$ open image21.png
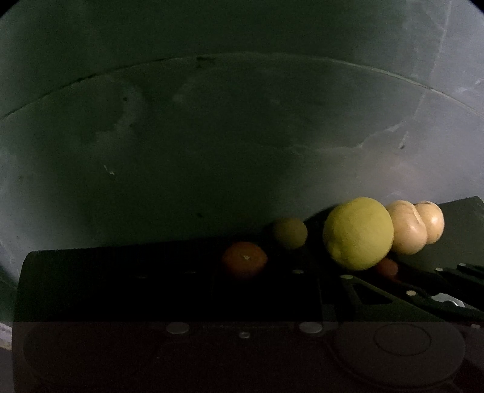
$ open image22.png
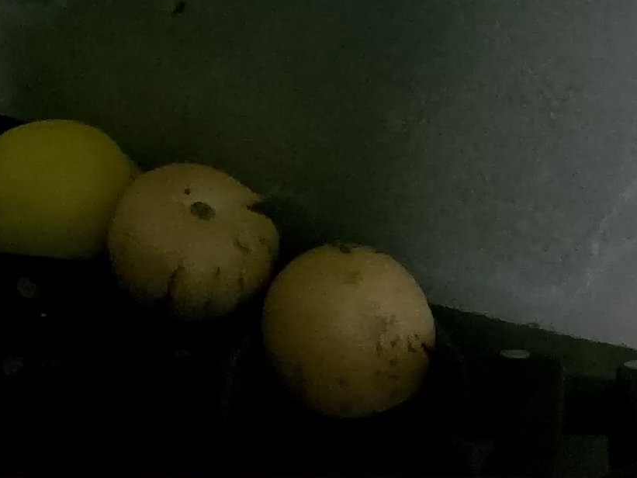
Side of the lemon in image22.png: left.
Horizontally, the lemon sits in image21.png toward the right.
